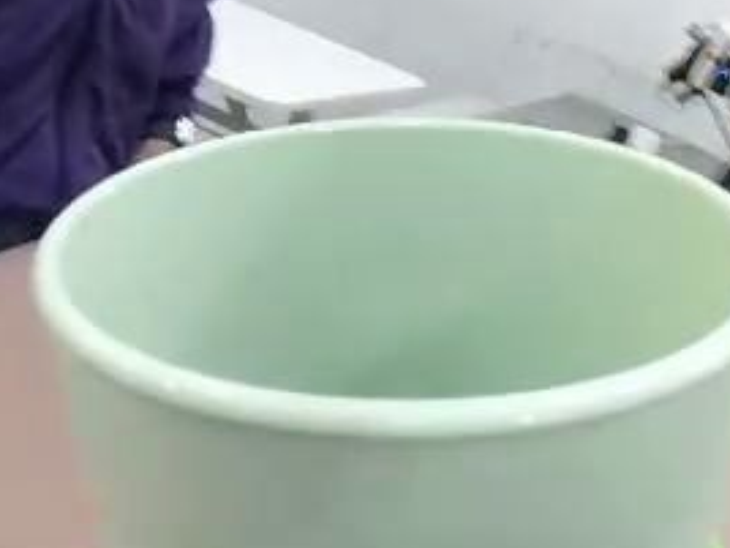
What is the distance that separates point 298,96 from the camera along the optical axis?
4.419ft

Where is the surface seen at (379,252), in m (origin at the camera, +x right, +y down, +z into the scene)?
(0.002, -0.003, 0.143)

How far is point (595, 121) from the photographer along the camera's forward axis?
240.6 centimetres

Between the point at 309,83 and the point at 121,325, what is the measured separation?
1.343 meters

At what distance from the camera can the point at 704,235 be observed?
11.4 cm

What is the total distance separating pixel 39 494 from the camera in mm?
418

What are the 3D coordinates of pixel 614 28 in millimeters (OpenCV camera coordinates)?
(857, -839, 3245)

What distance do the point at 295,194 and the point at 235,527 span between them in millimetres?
66

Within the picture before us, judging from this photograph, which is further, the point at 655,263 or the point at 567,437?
the point at 655,263

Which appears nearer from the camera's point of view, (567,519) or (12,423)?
(567,519)

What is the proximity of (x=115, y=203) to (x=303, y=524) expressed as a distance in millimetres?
54

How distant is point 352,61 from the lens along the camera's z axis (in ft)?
5.442

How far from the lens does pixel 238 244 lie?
0.135m

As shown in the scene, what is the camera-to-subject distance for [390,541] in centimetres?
7.9

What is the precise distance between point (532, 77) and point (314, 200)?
3389mm

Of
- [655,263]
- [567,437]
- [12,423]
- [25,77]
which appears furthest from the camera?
[25,77]

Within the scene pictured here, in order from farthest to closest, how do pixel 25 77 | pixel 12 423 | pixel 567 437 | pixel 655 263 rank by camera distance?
pixel 25 77 > pixel 12 423 > pixel 655 263 > pixel 567 437

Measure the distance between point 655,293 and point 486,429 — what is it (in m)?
0.057

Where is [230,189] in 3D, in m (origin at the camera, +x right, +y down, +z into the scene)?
(-0.018, -0.012, 0.133)

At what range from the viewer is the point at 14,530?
1.287ft

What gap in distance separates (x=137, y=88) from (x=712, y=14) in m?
2.788

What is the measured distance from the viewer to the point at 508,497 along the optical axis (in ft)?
0.254
